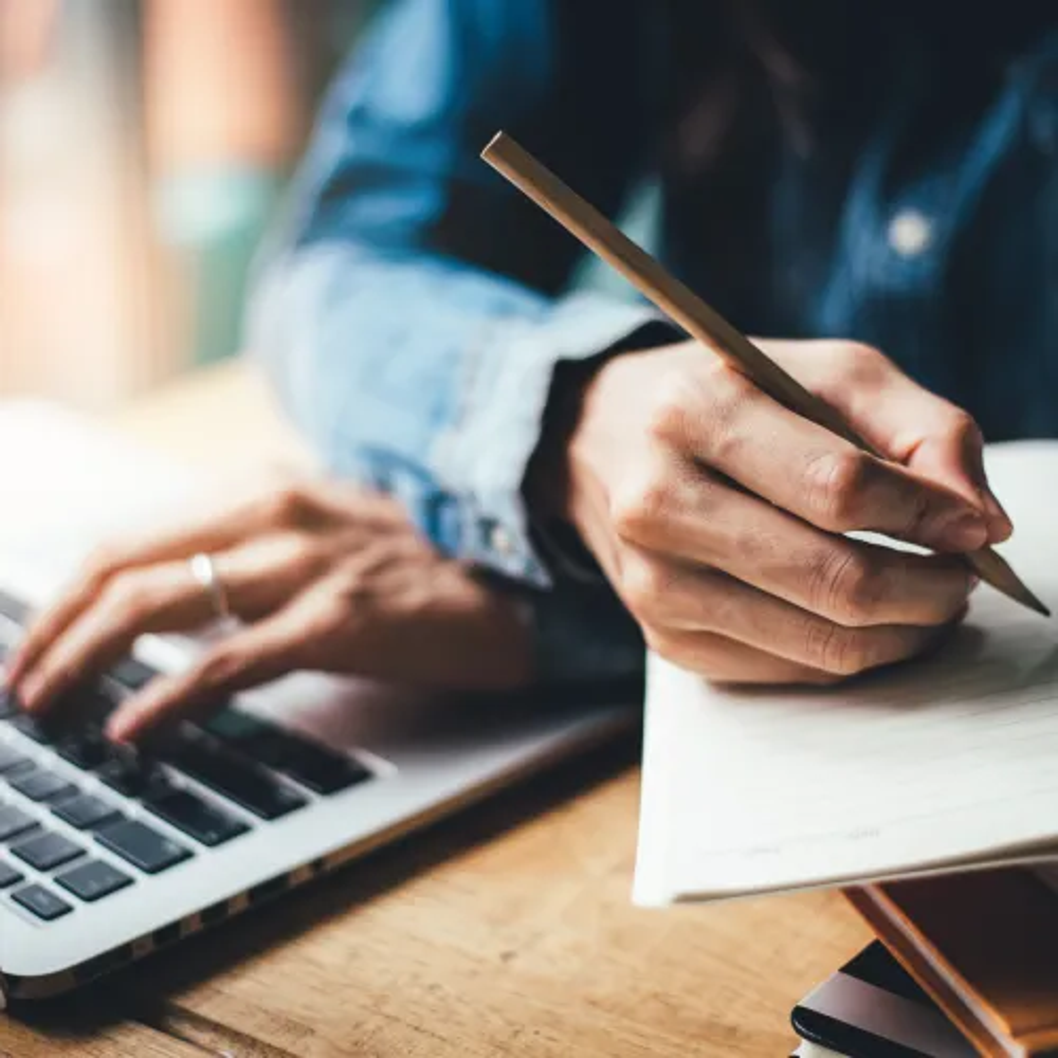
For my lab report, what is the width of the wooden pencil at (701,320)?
7 millimetres
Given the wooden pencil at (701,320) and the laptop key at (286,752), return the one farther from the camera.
the laptop key
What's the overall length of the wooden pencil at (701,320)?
160 millimetres
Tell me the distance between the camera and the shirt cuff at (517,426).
639 millimetres
